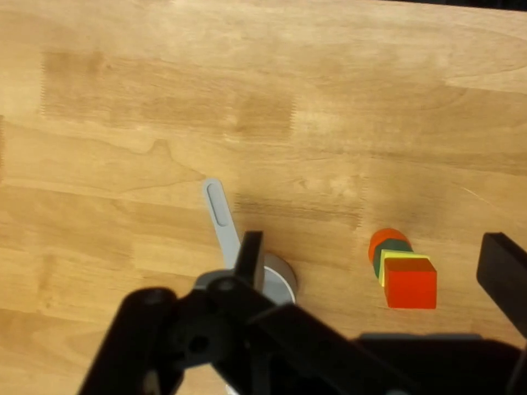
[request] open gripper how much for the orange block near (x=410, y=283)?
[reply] approx. 3.5 centimeters
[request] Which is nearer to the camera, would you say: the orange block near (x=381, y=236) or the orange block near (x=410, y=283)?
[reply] the orange block near (x=410, y=283)
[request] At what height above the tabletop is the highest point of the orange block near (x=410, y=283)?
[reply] approx. 14.2 centimeters
